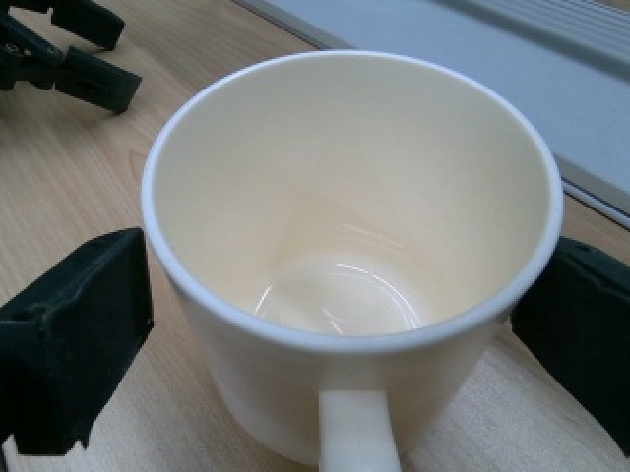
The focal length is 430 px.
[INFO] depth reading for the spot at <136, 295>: 8 centimetres
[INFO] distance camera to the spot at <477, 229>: 10 centimetres
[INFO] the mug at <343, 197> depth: 13 centimetres
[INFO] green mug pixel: No green mug in this image
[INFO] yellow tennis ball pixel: Not found
